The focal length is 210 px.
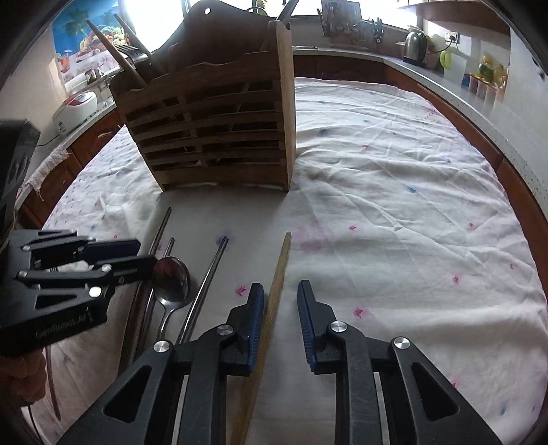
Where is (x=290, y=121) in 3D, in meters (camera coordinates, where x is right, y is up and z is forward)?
(0.010, 0.090, 0.150)

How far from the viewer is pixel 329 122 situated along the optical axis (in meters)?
0.246

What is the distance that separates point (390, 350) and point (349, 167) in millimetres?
164

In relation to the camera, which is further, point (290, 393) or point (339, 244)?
point (339, 244)

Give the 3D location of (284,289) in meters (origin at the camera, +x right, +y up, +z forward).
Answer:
(0.004, -0.033, 0.125)

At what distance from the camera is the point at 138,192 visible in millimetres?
200

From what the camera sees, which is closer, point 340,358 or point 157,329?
point 340,358

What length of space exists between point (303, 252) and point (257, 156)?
0.079 metres

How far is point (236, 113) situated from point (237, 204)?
0.074 meters

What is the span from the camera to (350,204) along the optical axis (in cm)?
15.8

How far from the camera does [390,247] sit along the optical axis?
13.1cm

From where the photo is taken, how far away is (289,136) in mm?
151

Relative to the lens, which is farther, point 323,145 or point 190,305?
point 323,145

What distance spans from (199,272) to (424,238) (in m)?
0.167

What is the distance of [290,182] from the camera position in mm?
175

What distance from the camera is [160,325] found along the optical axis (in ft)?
0.376

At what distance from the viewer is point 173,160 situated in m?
0.161

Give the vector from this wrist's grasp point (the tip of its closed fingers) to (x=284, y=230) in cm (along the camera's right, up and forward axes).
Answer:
(0.3, 3.9, 2.1)

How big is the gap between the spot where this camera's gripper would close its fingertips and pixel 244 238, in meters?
0.047

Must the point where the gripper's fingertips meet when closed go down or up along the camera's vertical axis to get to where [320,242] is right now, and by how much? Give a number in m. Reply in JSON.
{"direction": "up", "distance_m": 0.031}

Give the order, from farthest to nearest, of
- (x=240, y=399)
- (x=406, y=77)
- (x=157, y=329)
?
(x=406, y=77) → (x=157, y=329) → (x=240, y=399)

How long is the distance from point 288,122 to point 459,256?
0.167 m

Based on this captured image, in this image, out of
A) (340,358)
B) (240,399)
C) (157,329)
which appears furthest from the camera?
(157,329)

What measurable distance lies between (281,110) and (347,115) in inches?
7.70

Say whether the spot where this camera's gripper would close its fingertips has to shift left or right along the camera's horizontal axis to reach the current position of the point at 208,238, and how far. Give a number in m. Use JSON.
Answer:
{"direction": "left", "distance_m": 0.053}

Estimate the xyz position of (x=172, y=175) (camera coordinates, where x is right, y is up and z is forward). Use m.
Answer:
(-0.101, 0.057, 0.177)

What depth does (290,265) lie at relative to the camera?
13.4cm
